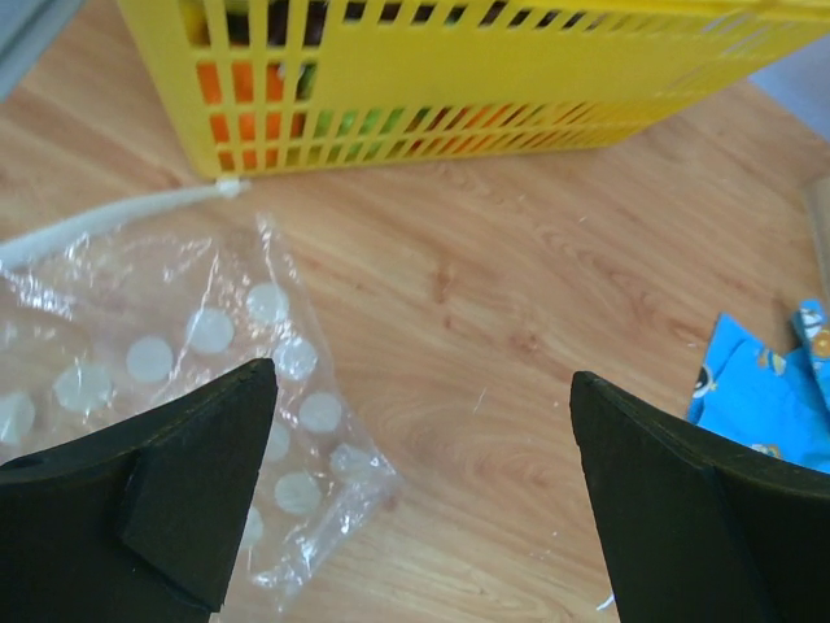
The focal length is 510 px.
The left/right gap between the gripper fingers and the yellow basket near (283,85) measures 7.1 centimetres left.
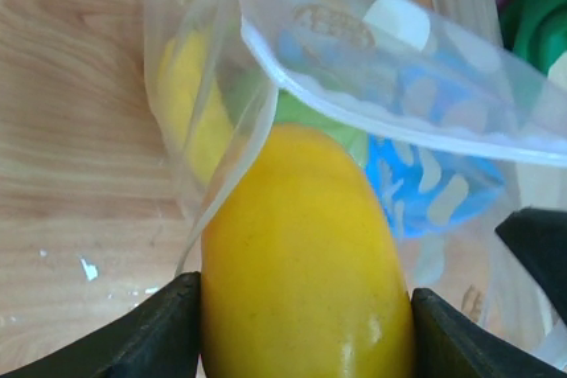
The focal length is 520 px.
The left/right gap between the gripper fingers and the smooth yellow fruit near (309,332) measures 0.1 centimetres right.
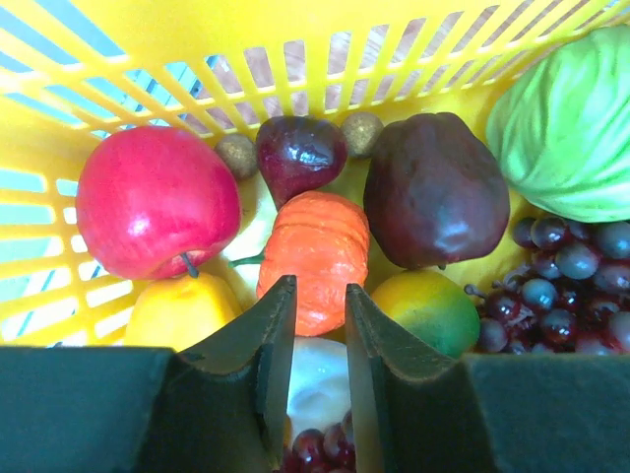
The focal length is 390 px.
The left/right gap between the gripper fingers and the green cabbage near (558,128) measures 11.0 centimetres right.
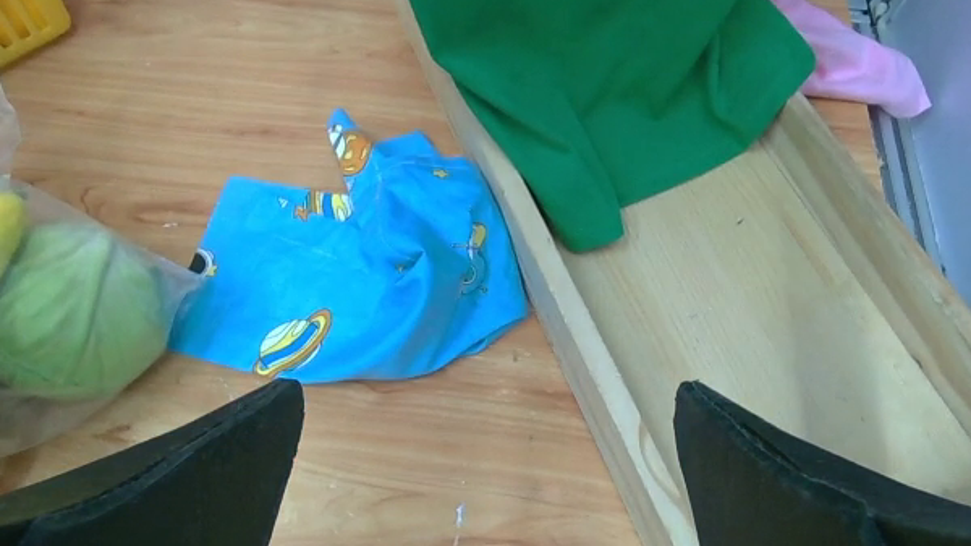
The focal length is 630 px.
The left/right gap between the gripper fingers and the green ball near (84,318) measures 22.0 centimetres left.
